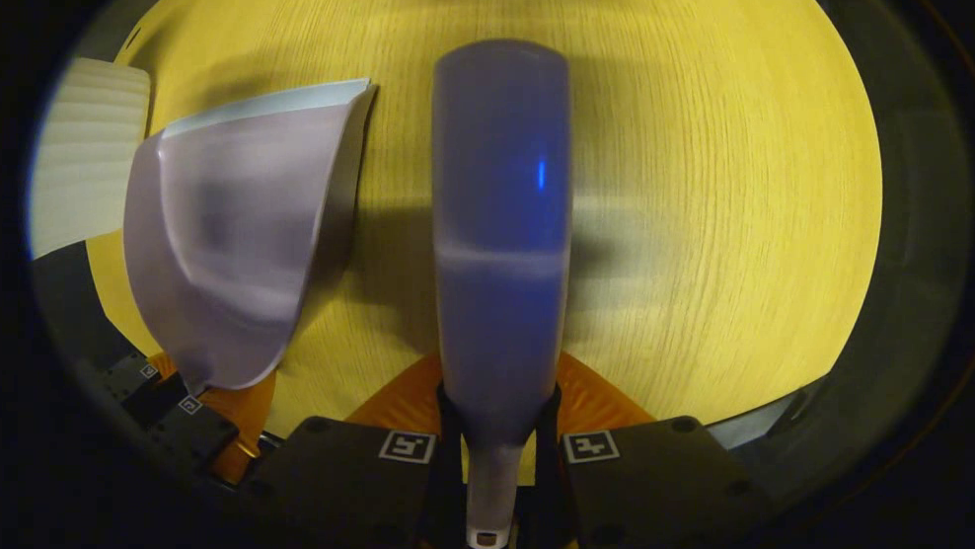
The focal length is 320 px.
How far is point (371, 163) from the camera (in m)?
0.121
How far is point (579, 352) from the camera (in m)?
0.135
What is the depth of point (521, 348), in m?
0.079
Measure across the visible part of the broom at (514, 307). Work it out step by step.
Real span ≈ 3.4 cm
Endpoints: (438, 307), (563, 307)
Span in the image = 563 - 438 = 125 px
